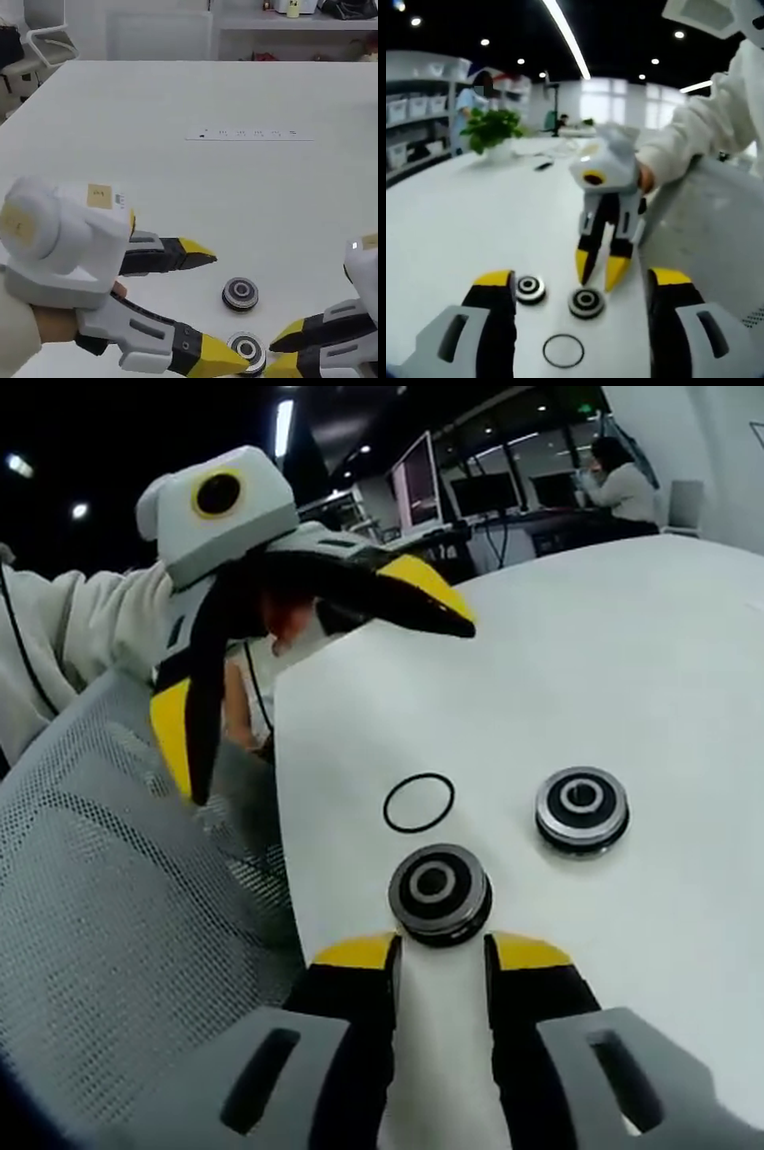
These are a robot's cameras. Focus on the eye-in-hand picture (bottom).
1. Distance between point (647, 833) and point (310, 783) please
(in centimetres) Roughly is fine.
Roughly 22 cm
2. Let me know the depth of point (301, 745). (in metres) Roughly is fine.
Roughly 0.31 m
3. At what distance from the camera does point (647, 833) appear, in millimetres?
Roughly 114 mm
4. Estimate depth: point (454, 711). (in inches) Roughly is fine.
Roughly 10 in
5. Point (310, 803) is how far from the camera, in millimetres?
Roughly 236 mm
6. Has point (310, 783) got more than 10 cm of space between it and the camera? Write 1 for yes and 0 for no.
1
